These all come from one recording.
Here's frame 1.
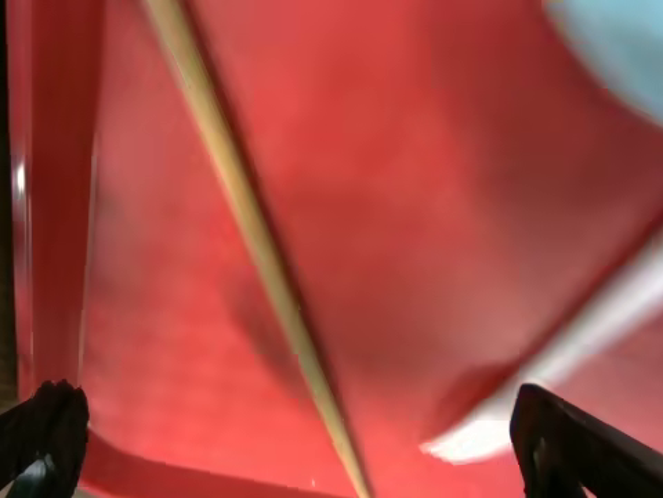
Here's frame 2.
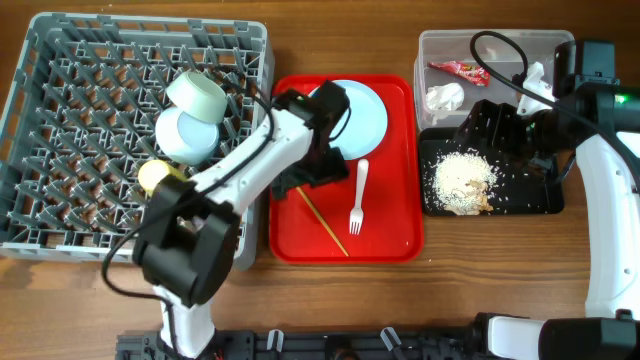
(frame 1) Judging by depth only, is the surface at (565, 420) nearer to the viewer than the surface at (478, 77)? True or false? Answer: True.
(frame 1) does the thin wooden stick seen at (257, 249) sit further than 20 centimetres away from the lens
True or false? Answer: False.
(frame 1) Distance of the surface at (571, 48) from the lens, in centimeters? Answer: About 11.7 centimetres.
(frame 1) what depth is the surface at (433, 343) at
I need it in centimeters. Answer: About 16.7 centimetres.
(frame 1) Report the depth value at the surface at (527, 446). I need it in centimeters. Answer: About 9.2 centimetres.
